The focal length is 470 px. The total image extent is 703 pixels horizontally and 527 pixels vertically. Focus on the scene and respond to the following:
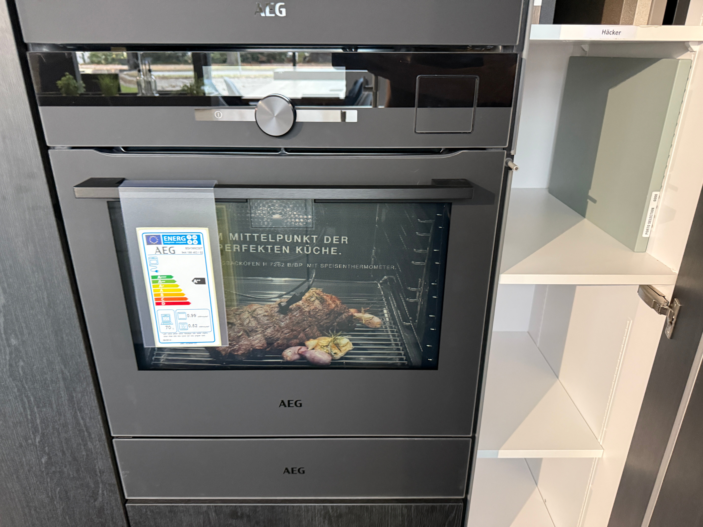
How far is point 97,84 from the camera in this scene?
2.15 ft

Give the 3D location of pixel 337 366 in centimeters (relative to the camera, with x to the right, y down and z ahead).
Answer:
(-2, 18, 82)

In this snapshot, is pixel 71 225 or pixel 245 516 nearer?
pixel 71 225

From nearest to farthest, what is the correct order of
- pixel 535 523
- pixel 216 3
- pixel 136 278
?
1. pixel 216 3
2. pixel 136 278
3. pixel 535 523

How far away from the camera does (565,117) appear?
1094 mm

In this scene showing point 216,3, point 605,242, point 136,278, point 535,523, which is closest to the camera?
point 216,3

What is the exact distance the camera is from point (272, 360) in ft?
2.70

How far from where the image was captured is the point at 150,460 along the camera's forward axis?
0.87 m

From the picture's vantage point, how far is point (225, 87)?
2.16 feet

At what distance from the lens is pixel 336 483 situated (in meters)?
0.91

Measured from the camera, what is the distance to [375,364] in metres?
0.82

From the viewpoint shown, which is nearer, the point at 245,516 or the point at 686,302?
the point at 686,302

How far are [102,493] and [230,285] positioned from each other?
1.64 ft

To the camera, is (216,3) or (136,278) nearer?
(216,3)

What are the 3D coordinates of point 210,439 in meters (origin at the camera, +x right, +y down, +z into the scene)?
(-0.26, 0.32, 0.87)

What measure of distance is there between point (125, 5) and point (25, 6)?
130 millimetres

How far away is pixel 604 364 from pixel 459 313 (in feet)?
1.44

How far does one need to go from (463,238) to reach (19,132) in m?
0.66

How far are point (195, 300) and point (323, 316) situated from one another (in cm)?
21

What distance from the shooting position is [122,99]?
662mm

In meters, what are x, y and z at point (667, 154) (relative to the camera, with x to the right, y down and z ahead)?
(0.54, -0.18, 0.81)

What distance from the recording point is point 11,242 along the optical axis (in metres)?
0.72

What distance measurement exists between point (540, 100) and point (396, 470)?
2.93ft
